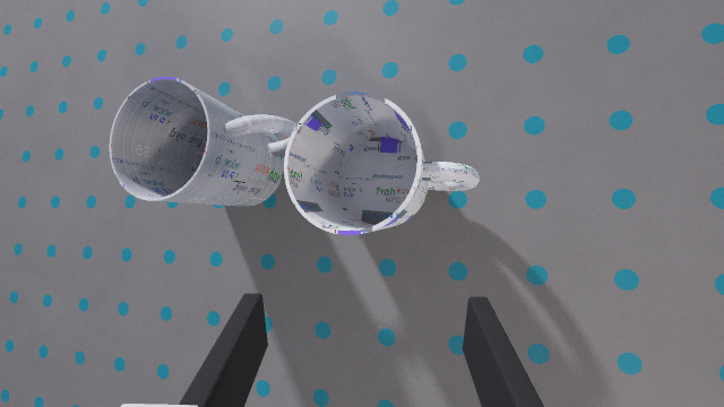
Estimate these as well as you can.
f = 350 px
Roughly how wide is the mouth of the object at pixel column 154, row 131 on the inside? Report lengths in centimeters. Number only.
7

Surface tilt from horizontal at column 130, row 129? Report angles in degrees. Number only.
89

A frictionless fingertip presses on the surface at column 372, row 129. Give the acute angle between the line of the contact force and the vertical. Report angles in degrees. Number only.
87

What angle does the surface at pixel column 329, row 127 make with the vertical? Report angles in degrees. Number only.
3

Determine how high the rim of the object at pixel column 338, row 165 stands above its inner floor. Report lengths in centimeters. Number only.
7

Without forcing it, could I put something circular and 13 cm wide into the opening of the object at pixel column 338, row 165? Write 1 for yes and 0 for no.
0

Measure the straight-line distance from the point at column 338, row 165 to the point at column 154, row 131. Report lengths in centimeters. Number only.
12

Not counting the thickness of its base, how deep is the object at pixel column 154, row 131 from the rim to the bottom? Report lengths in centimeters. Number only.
8

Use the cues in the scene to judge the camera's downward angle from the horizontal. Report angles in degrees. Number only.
73

